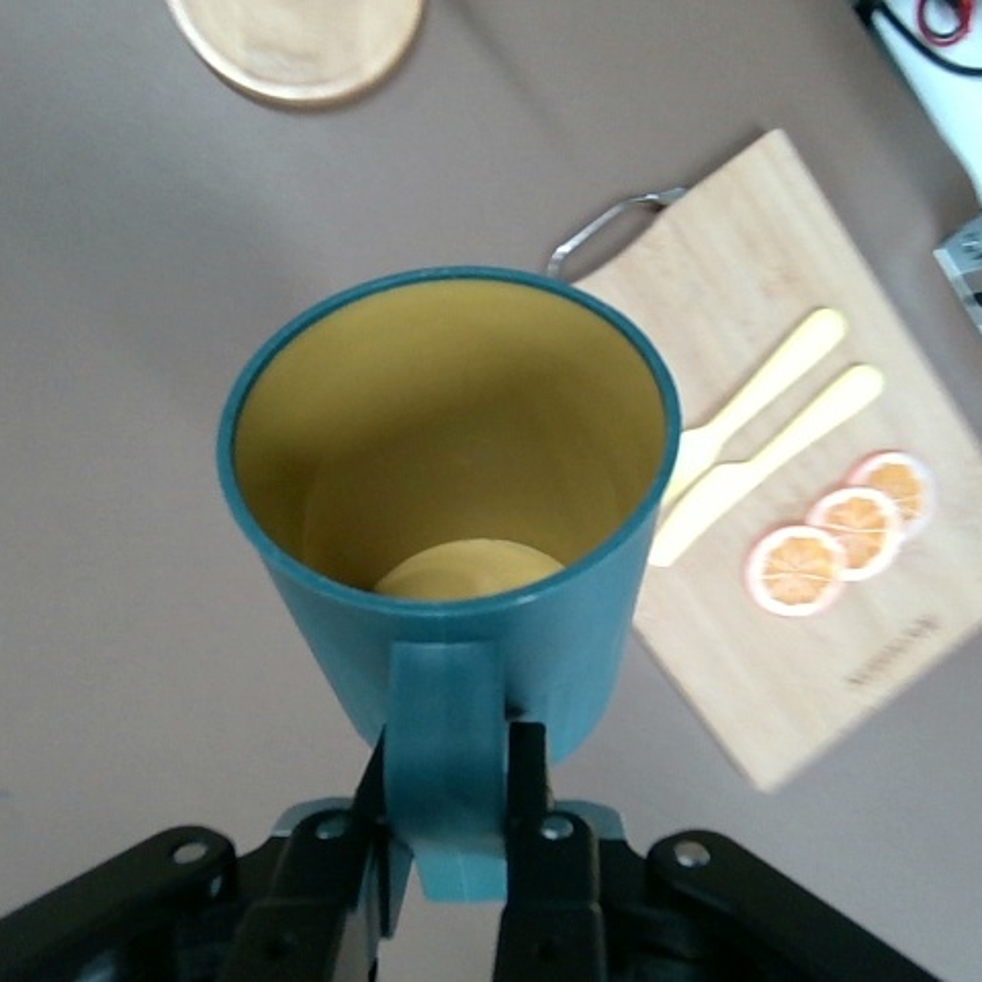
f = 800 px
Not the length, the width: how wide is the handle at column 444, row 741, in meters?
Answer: I'd put it at 0.017 meters.
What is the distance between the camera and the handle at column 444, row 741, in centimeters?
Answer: Depth: 11.3 centimeters.
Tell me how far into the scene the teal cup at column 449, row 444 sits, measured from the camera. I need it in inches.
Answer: It's roughly 7.4 inches from the lens.
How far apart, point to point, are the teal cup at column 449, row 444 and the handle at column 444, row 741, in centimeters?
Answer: About 8.8 centimeters apart.
